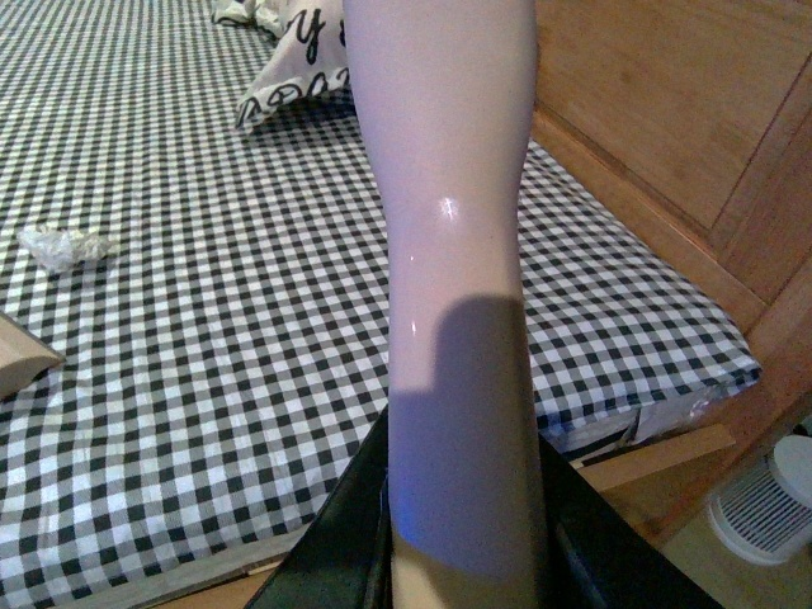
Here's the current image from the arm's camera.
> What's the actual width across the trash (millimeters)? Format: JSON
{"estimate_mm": 38}
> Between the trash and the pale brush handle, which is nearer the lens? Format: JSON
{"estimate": "pale brush handle"}
